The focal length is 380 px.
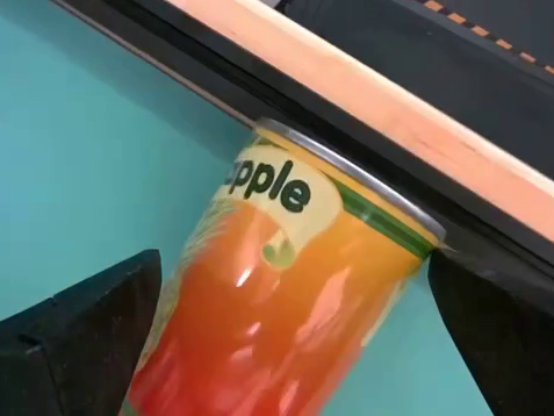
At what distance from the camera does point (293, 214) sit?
3.70 inches

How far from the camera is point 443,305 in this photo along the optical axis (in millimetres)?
102

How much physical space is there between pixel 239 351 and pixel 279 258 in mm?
25

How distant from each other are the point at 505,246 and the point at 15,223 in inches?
8.05

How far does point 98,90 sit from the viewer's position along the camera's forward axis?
16.1cm

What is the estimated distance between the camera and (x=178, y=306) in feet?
0.325

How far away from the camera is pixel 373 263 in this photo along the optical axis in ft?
0.320

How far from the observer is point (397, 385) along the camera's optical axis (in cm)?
16.0

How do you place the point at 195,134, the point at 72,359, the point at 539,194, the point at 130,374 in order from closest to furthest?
the point at 72,359 < the point at 130,374 < the point at 539,194 < the point at 195,134

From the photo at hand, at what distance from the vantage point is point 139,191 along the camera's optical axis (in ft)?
0.535

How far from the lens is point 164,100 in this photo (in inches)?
6.28

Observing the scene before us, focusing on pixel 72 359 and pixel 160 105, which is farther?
pixel 160 105

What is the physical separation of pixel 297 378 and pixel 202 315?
0.095 feet

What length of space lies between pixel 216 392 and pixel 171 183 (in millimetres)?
93

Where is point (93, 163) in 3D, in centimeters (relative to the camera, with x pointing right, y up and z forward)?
(-8.0, 2.0, 16.4)

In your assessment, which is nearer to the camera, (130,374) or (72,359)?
(72,359)

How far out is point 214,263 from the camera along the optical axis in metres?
0.097

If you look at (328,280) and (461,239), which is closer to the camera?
(328,280)

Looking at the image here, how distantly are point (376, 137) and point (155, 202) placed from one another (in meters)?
0.095

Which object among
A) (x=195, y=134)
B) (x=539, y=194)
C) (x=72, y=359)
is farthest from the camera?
(x=195, y=134)

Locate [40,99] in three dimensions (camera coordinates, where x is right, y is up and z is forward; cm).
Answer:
(-10.4, 4.8, 16.4)

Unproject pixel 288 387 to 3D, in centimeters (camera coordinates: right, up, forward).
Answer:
(0.3, -4.5, 9.6)
